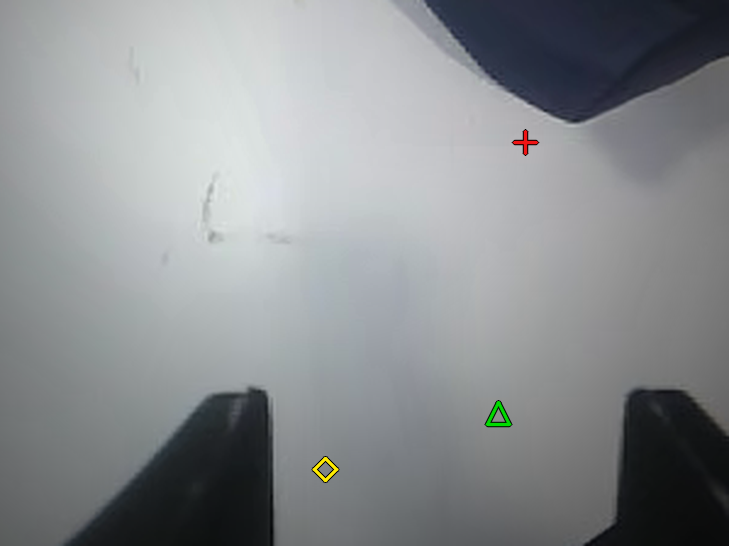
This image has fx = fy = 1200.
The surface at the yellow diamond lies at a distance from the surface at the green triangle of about 5.7 centimeters.
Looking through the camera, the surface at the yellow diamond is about 37.4 centimeters away.
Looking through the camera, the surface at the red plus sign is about 37.9 centimeters away.
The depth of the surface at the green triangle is 38.2 centimeters.
